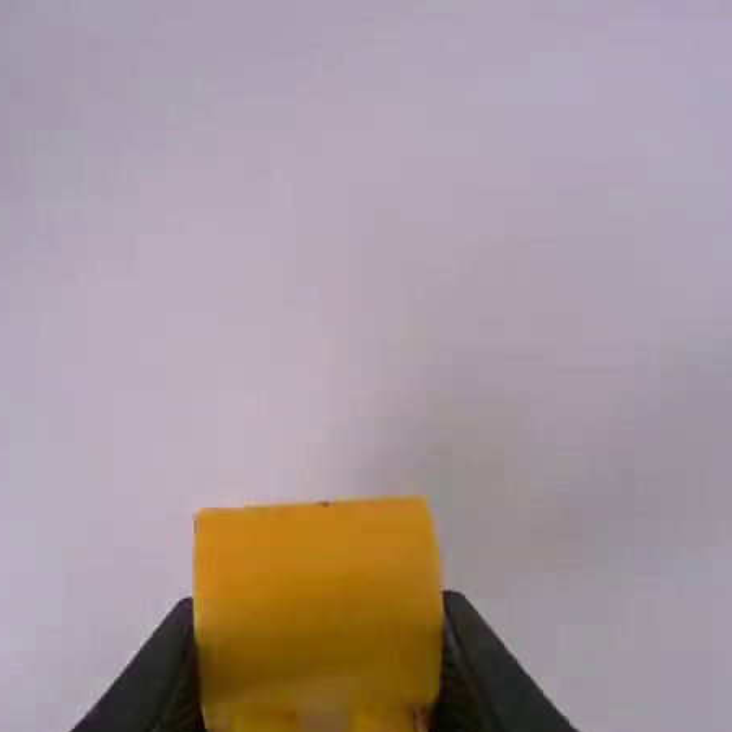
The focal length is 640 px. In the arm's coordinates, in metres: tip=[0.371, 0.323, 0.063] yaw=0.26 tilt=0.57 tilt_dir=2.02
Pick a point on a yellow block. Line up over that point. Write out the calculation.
Yellow block: pixel (319, 602)
Spot straight below the gripper: (328, 631)
Offset right in the picture ≈ 0.001 m
Offset up in the picture ≈ 0.008 m
Picture right, in the arm's axes = (cos(yaw), sin(yaw)) = (cos(0.26), sin(0.26)) = (0.966, 0.257)
Picture up, in the arm's axes = (-sin(yaw), cos(yaw)) = (-0.257, 0.966)
Move = offset right × picture right + offset up × picture up = 0.001 × (0.966, 0.257) + 0.008 × (-0.257, 0.966) = (-0.001, 0.008) m
New position = tip + move = (0.371, 0.323) + (-0.001, 0.008) = (0.370, 0.331) m
Length of the move = √((-0.001)² + 0.008²) = 0.008 m
Lined up before the move (within 0.02 m)? 0.008 < 0.02, so yes
